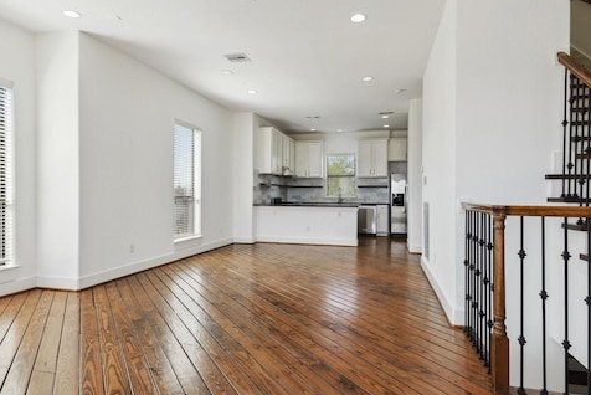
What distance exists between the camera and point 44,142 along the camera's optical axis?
3.91m

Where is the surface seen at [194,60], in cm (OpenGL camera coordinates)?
(-131, 178, -466)

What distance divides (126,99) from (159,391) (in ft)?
12.2

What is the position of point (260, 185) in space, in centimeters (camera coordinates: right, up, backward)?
(-80, 27, -819)

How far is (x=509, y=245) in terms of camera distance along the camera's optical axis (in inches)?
108

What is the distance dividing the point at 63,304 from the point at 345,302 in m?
2.65

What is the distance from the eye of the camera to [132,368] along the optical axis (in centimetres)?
214

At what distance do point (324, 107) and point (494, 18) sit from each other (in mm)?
4493

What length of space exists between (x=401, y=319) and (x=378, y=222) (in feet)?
21.5

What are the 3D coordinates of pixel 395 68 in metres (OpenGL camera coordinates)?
(1.37, 1.76, -4.96)

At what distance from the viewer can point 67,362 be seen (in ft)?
7.24

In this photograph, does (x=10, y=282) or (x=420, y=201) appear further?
(x=420, y=201)

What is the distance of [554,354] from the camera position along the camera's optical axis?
2725 mm

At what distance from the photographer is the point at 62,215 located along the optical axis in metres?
3.87

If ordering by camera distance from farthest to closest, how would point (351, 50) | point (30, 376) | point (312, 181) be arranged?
1. point (312, 181)
2. point (351, 50)
3. point (30, 376)

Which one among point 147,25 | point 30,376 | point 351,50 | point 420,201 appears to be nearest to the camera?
point 30,376

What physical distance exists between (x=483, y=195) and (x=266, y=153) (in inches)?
224

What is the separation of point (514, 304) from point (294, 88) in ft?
14.6

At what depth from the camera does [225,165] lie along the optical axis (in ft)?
24.0

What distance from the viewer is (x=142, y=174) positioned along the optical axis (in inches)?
190

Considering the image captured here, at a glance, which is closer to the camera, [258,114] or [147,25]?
[147,25]

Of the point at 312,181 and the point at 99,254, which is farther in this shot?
the point at 312,181

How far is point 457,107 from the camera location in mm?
2849
